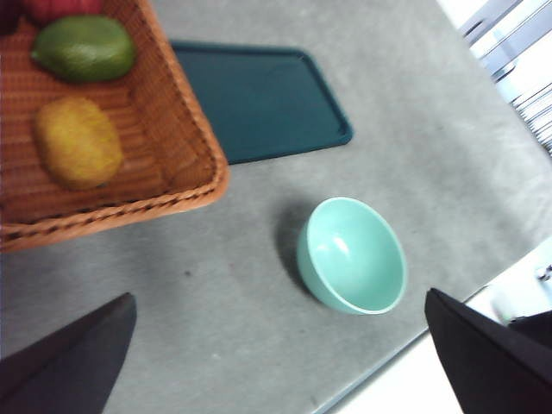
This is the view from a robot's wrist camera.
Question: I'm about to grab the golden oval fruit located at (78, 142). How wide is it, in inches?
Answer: around 2.3 inches

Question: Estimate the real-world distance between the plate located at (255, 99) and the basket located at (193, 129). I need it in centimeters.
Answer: around 16.2 centimeters

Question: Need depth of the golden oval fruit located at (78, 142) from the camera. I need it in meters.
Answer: around 0.292 meters

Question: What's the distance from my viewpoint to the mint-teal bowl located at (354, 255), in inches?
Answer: around 17.2 inches

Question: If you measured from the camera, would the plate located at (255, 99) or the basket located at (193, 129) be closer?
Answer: the basket

